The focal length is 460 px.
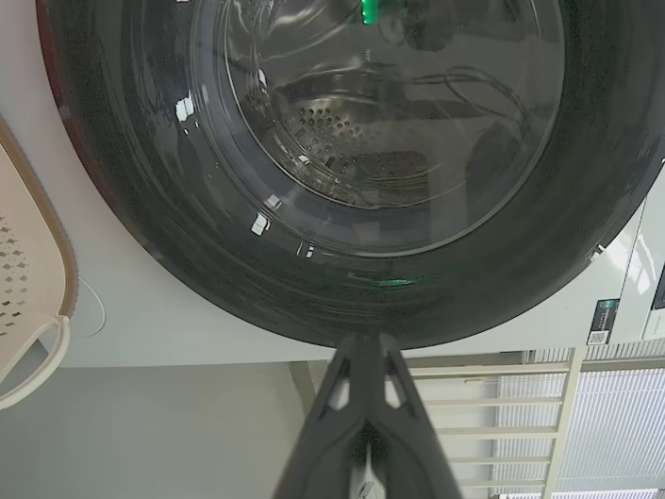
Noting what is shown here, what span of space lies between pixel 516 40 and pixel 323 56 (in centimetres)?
16.2

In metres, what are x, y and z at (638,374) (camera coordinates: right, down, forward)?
(1.155, 0.472, 1.618)

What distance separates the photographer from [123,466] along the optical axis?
72.3 cm

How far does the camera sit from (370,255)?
43.7 centimetres

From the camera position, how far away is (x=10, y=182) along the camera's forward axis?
448mm

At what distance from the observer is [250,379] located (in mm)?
1266

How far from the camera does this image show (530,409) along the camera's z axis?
1.635 meters

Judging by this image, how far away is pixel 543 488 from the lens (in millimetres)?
1794

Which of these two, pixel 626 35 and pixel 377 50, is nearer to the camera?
pixel 626 35

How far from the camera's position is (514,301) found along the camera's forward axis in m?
0.415

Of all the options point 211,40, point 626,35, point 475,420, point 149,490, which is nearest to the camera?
point 626,35

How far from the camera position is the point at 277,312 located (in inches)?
17.72

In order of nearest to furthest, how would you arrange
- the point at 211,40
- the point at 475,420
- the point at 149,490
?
the point at 211,40, the point at 149,490, the point at 475,420

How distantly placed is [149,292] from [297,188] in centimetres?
20.4

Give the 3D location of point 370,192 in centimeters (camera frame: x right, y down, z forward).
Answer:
(3.8, -5.5, 44.9)

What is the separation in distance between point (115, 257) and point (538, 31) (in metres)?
0.448

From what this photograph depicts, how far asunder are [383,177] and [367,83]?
8.6 cm

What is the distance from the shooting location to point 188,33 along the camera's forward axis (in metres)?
0.377

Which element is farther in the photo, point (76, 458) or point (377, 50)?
point (76, 458)

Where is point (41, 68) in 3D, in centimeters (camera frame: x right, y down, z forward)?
(-23.9, -14.9, 40.4)

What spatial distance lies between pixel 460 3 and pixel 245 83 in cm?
19.3

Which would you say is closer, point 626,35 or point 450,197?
point 626,35
